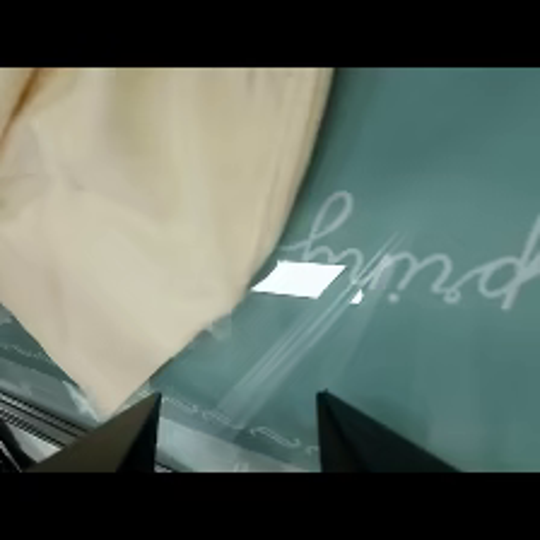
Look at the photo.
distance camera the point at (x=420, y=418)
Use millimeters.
I'd estimate 233 mm.
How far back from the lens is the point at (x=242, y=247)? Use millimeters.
230 mm from the camera.
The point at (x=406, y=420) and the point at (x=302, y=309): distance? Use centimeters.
That's roughly 6.6 cm.
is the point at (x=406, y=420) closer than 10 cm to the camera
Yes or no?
No
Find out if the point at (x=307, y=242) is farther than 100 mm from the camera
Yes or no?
Yes
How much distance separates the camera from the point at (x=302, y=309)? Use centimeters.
Maybe 24.0 cm.
